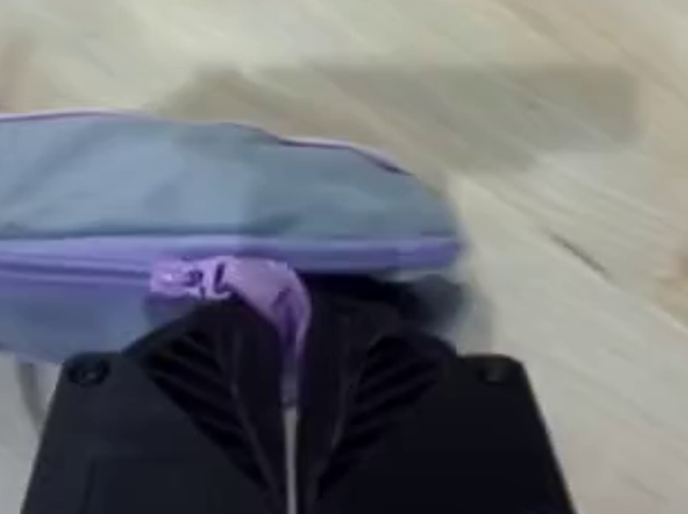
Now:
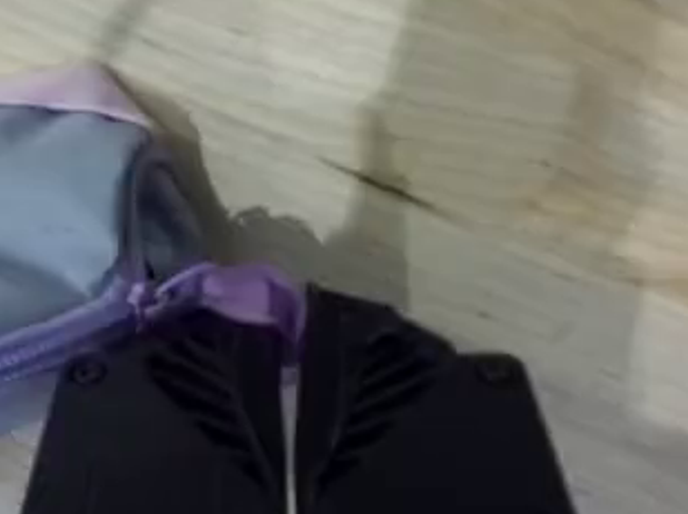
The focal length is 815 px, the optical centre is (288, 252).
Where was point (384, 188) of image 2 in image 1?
[584, 258]
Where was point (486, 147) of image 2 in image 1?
[651, 239]
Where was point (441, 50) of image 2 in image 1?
[637, 170]
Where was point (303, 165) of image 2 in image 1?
[529, 228]
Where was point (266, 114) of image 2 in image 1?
[513, 188]
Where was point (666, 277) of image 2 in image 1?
out of view
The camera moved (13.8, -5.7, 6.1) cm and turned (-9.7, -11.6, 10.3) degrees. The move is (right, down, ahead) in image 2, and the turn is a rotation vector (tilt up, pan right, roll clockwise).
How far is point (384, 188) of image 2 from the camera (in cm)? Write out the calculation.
In image 1: (584, 258)
Lens distortion: small
Corrected for the turn = (584, 258) rotated by (9.7, 11.6, -10.3) degrees = (779, 36)
Shift in x = 779 − 384 = 395 px
Pixels from centre = 779 − 288 = 491 px
Depth = (focal length × move right − pixels from centre × move ahead) ÷ shift = (815 × 13.8 − 491 × 6.1) ÷ 395 = (11247 − 2995.1) ÷ 395 = 8251.9 ÷ 395 = 20.9 cm
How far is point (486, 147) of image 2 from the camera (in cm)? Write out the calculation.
In image 1: (651, 239)
Lens distortion: small
Corrected for the turn = (651, 239) rotated by (9.7, 11.6, -10.3) degrees = (861, -3)
Shift in x = 861 − 486 = 375 px
Pixels from centre = 861 − 288 = 573 px
Depth = (focal length × move right − pixels from centre × move ahead) ÷ shift = (815 × 13.8 − 573 × 6.1) ÷ 375 = (11247 − 3495.3) ÷ 375 = 7751.7 ÷ 375 = 20.7 cm
